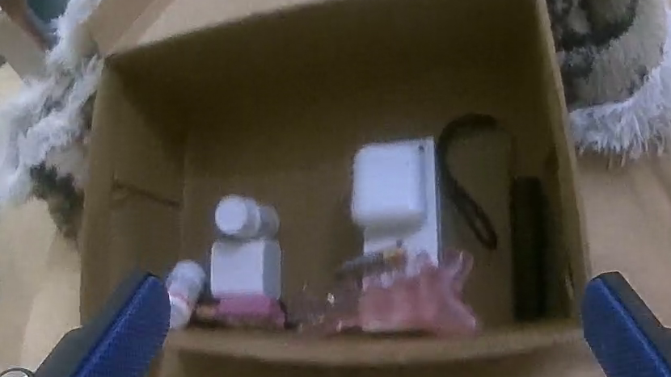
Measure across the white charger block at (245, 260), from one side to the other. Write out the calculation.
Real span: about 3.5 cm
Edge pixels: (245, 240), (245, 295)
Span in the image = 295 - 240 = 55 px
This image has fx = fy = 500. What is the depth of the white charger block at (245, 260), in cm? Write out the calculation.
Distance = focal length * real span / span in the image = 500 * 3.5 / 55 = 31.8 cm
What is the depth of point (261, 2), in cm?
27.4
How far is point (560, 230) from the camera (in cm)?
27.2
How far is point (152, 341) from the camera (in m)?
0.094
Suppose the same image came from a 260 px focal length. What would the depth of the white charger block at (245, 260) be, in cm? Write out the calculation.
Distance = focal length * real span / span in the image = 260 * 3.5 / 55 = 16.5 cm
